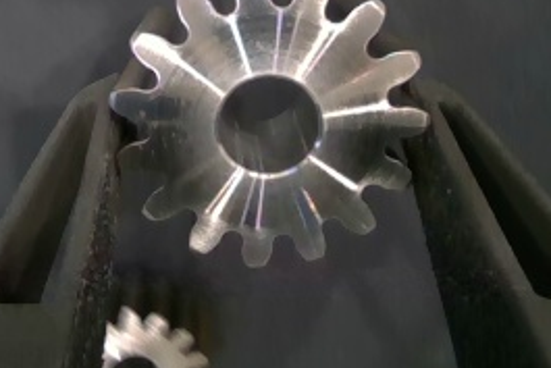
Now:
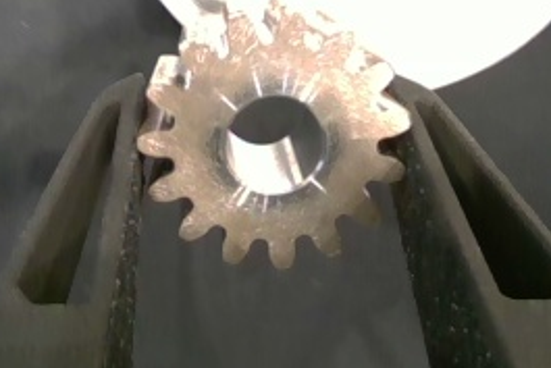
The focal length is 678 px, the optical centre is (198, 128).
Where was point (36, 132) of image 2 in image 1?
out of view
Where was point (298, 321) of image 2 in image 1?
hidden
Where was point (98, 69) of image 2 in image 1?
out of view
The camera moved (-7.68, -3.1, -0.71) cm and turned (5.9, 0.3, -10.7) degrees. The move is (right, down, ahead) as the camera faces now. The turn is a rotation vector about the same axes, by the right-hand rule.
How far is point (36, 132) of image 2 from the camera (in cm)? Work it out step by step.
Match in image 1: out of view, so can't triangulate
Depth by eye ~ 19.3 cm
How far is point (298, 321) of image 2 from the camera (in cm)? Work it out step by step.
Match in image 1: hidden, so can't triangulate
Depth by eye ~ 20.1 cm
